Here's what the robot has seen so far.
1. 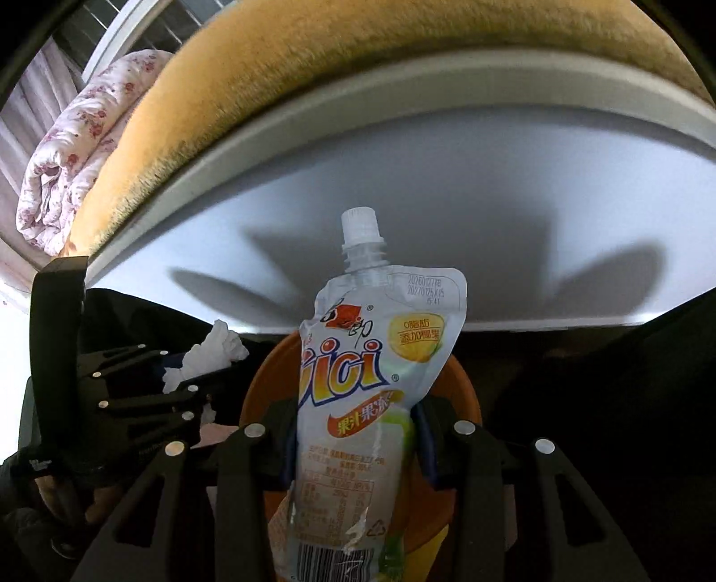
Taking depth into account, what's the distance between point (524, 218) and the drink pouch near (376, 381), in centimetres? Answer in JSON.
{"value_cm": 17.2}
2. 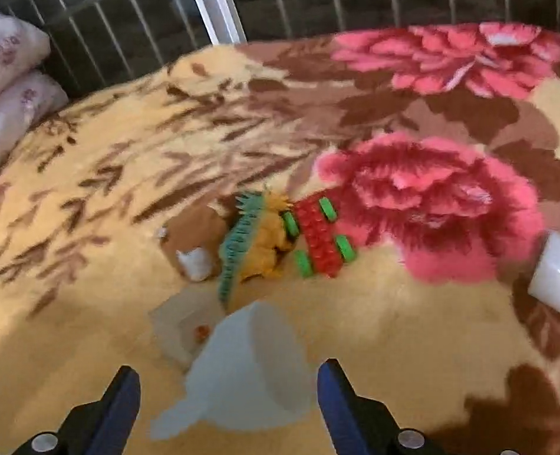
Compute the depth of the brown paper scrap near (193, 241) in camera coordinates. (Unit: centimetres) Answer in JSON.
{"value_cm": 25.8}
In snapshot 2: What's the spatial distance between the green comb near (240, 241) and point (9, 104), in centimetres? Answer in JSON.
{"value_cm": 69.8}
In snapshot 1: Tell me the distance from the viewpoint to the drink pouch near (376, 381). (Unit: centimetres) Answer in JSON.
{"value_cm": 8.9}
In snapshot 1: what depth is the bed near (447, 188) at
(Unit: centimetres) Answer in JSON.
{"value_cm": 16.4}
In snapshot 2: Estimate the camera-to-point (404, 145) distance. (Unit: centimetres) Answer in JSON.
{"value_cm": 32.9}
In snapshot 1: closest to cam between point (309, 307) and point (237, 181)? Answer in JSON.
{"value": "point (237, 181)"}
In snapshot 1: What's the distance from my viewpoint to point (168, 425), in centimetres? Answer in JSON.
{"value_cm": 10.3}
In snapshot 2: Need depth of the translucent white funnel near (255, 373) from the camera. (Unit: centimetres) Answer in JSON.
{"value_cm": 13.9}
